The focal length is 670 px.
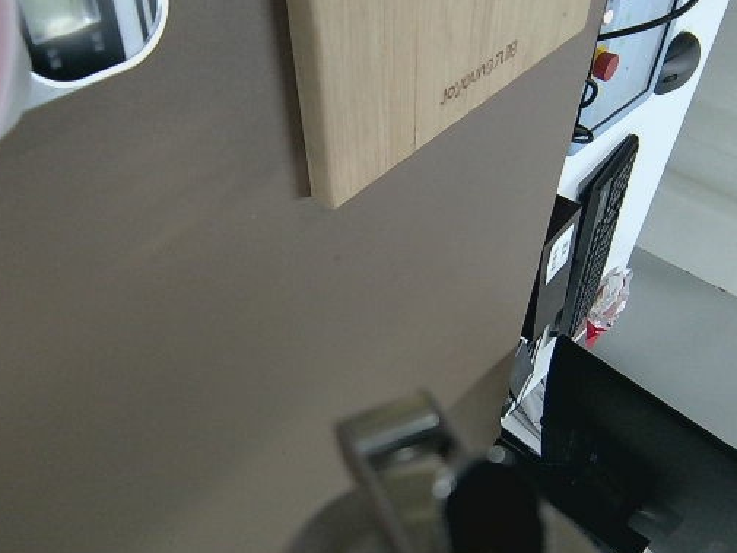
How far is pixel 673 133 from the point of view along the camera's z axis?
1235 millimetres

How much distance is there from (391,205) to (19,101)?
0.253 m

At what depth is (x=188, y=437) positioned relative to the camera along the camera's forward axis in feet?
1.236

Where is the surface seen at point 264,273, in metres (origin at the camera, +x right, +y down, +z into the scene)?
(-0.055, -0.002, 0.355)

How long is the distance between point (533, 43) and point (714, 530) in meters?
0.703

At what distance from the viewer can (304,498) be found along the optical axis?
0.547m

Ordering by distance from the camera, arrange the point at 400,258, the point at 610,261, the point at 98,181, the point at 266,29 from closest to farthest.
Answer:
the point at 98,181 < the point at 266,29 < the point at 400,258 < the point at 610,261

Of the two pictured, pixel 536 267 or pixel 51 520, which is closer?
pixel 51 520

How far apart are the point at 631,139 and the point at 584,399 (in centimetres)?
42.8

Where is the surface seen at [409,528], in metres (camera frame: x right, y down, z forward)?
(0.011, 0.071, 0.188)

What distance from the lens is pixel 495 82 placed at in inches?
15.79

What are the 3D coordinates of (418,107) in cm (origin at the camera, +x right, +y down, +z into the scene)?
(2.6, -8.8, 35.2)

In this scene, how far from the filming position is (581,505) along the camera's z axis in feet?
3.245

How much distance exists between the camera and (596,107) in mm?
792

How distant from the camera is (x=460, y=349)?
0.648m

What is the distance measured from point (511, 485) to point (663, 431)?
667 mm

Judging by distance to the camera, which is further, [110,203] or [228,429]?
[228,429]

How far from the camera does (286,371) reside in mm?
423

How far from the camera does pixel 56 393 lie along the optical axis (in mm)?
285

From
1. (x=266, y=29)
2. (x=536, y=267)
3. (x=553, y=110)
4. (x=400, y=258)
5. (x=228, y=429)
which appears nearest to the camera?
(x=266, y=29)

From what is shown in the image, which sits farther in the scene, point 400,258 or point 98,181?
point 400,258

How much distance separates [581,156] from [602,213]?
0.536 feet

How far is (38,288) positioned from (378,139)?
0.570 ft
